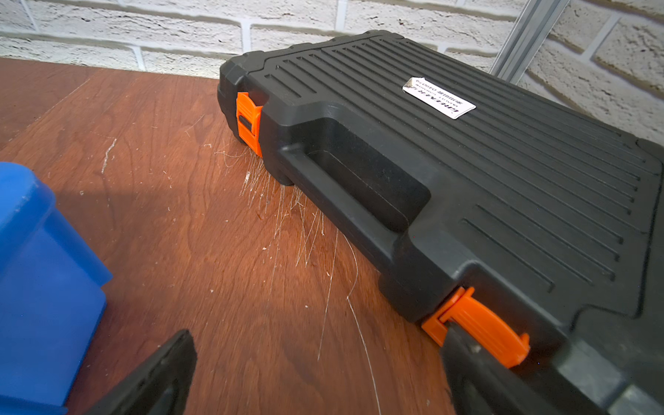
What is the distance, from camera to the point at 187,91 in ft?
1.10

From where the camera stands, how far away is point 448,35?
1.301ft

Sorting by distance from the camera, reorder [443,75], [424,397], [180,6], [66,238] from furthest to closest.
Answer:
[180,6] → [443,75] → [424,397] → [66,238]

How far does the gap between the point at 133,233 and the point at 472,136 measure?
0.28m

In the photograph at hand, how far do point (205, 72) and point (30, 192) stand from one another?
38.5cm

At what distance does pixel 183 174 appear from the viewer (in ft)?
0.79

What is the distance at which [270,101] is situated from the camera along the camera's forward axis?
20.3 cm

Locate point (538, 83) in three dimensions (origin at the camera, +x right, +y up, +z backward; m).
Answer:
(0.308, 0.175, -0.388)

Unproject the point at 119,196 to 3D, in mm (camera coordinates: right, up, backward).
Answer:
(-192, 10, -213)

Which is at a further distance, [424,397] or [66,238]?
[424,397]

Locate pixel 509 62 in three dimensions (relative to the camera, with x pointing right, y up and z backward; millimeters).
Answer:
(282, 219, -410)

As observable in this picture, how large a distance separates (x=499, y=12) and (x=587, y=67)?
0.14m

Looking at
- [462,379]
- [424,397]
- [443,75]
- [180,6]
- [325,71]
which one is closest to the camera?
[462,379]

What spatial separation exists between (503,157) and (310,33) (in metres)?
0.33

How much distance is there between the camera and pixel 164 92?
1.066 ft

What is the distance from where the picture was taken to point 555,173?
0.624 feet

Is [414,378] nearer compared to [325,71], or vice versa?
[414,378]

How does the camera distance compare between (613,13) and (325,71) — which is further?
(613,13)

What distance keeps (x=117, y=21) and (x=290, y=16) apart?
0.26m

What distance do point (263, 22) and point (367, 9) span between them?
0.15 m

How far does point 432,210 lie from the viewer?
0.502 ft

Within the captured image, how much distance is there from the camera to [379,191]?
0.661 feet

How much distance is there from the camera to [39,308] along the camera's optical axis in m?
0.10
